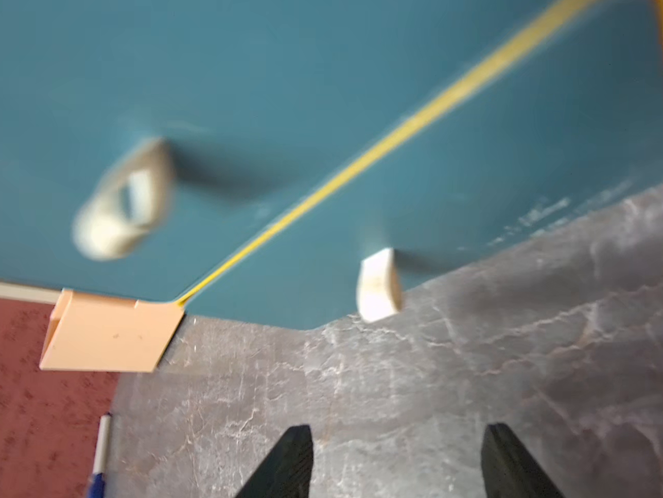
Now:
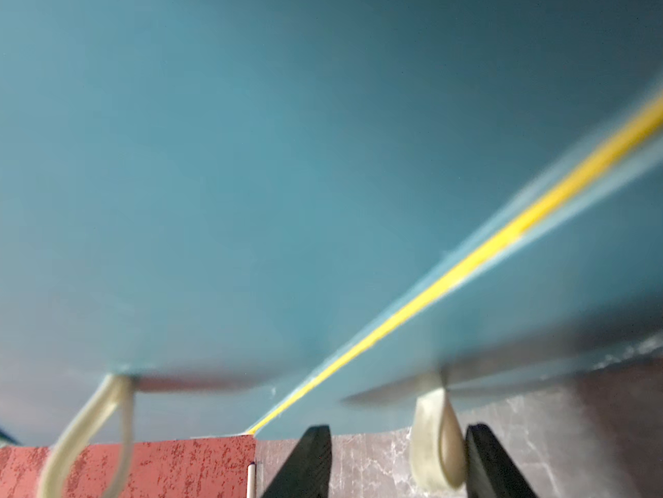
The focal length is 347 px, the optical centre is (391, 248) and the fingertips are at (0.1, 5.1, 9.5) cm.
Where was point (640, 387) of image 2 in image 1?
[516, 253]
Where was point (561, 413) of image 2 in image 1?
[461, 281]
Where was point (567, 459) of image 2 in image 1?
[462, 310]
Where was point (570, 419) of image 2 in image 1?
[467, 284]
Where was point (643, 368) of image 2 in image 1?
[520, 243]
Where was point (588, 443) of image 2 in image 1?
[478, 295]
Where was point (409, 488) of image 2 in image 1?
[321, 373]
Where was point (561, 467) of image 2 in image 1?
[456, 317]
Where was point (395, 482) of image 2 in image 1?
[305, 373]
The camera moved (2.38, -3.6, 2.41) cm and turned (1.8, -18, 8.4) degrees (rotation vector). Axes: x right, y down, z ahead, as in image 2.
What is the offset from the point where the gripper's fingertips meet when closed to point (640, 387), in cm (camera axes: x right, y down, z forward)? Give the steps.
Same point in image 1: (516, 253)
Lens distortion: small
Without the rotation = (516, 253) rotated by (-1.8, 18, -8.4) degrees = (660, 235)
Disparity in y = 235 - 387 = -152 px
Pixels from centre = 235 - 248 = -13 px
Depth = (focal length * move down - pixels from centre * move ahead) / disparity = (347 * (-3.6) - (-13) * 2.41) / (-152) = (-1249.2 - (-31.33)) / (-152) = -1217.87 / (-152) = 8.0 cm
Right of the camera ~ 5.8 cm
Down from the camera ~ 3.0 cm
Offset = (right, down, depth) - fingertips = (5.8, 3.0, 8.0) - (0.1, 5.1, 9.5) = (5.7, -2.1, -1.5) cm
Between the fingers? no
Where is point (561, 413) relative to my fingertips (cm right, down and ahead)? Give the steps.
Same point in image 1: (461, 281)
Lens distortion: small
Without the rotation = (461, 281) rotated by (-1.8, 18, -8.4) degrees = (592, 276)
Disparity in y = 276 - 413 = -137 px
Pixels from centre = 276 - 248 = 28 px
Depth = (focal length * move down - pixels from centre * move ahead) / disparity = (347 * (-3.6) - 28 * 2.41) / (-137) = (-1249.2 - 67.48) / (-137) = -1316.68 / (-137) = 9.6 cm
Right of the camera ~ 4.7 cm
Down from the camera ~ 4.3 cm
Offset = (right, down, depth) - fingertips = (4.7, 4.3, 9.6) - (0.1, 5.1, 9.5) = (4.6, -0.8, 0.1) cm
Between the fingers? maybe
